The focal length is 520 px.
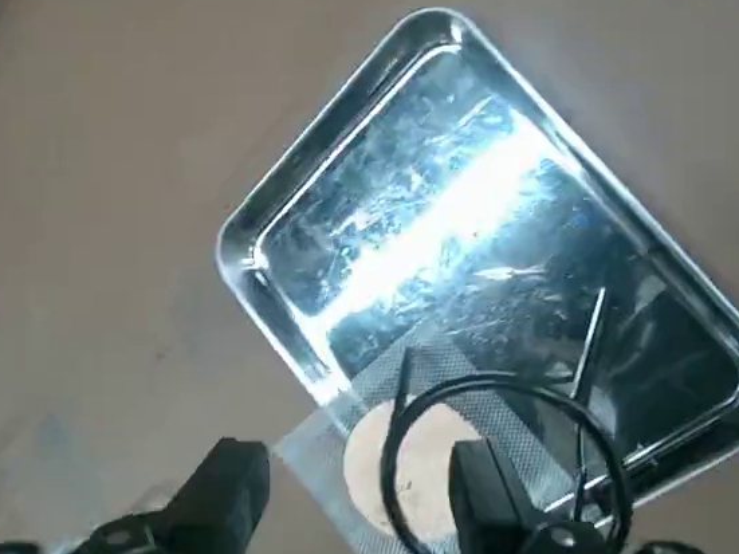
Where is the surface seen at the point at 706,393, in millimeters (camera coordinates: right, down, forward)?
(166, 58, 245)

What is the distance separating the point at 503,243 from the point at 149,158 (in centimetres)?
25.2

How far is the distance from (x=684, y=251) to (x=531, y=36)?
13.1cm

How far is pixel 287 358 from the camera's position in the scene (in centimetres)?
31.7

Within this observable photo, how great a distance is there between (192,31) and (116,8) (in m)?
0.068

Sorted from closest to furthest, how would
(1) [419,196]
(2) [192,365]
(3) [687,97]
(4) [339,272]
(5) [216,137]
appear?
1. (3) [687,97]
2. (1) [419,196]
3. (4) [339,272]
4. (5) [216,137]
5. (2) [192,365]

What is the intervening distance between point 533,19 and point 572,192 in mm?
89

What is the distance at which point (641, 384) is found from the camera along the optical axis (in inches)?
10.11

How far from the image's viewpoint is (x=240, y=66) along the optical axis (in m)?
0.331

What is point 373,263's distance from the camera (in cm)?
30.9

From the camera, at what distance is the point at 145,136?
0.368 meters

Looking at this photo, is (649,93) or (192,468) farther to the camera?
(192,468)

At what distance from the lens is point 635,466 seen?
26.0 cm

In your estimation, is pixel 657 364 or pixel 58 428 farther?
pixel 58 428

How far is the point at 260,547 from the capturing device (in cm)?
37.0

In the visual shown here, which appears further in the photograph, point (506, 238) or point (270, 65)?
point (270, 65)

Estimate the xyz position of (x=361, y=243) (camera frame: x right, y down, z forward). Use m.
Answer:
(-0.004, -0.020, 0.311)

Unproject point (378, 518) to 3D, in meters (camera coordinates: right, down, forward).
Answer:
(0.005, 0.139, 0.294)

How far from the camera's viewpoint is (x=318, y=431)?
305 millimetres

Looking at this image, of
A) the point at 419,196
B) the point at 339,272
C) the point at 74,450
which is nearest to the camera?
the point at 419,196

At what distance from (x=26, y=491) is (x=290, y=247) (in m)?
0.361

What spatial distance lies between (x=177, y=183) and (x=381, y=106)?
0.156 metres

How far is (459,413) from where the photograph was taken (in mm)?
289
